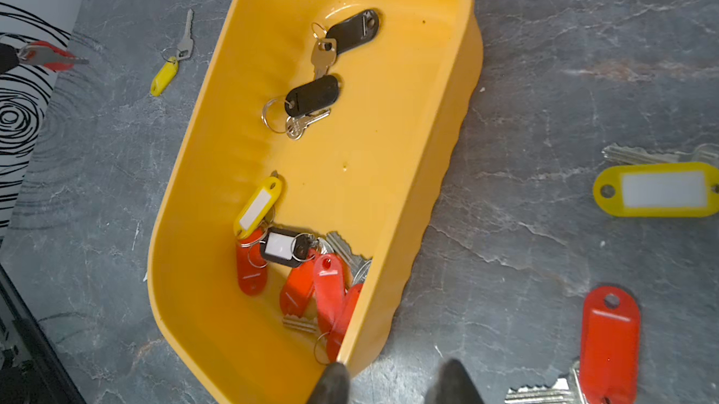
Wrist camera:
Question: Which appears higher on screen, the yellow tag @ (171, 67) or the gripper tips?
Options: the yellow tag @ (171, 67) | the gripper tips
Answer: the yellow tag @ (171, 67)

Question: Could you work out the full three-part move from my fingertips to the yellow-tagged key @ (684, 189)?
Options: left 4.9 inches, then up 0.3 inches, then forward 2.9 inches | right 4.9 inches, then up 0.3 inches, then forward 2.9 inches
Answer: right 4.9 inches, then up 0.3 inches, then forward 2.9 inches

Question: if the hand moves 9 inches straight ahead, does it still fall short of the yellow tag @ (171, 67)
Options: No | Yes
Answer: Yes

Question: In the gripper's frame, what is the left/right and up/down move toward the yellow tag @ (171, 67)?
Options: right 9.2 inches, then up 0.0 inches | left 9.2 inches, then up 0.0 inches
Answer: left 9.2 inches, then up 0.0 inches

